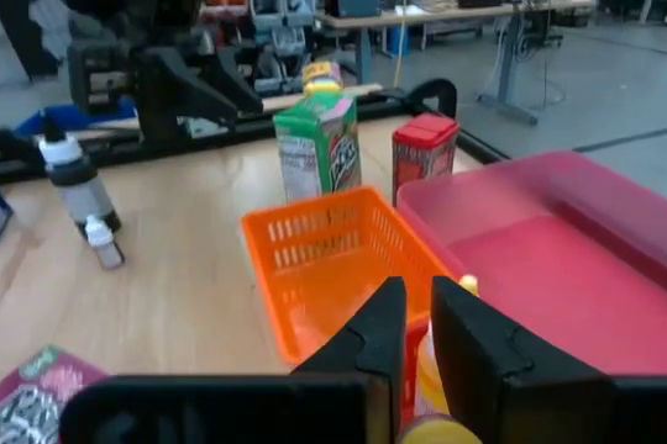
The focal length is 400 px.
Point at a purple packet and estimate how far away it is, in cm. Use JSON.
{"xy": [21, 406], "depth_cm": 19.5}
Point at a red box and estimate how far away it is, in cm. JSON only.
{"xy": [425, 139], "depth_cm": 36.4}
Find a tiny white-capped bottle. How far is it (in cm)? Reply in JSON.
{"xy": [104, 246], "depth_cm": 33.6}
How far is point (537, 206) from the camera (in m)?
0.393
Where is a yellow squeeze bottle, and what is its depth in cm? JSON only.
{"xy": [430, 398], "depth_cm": 17.1}
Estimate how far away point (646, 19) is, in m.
5.287
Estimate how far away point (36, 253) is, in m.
0.369
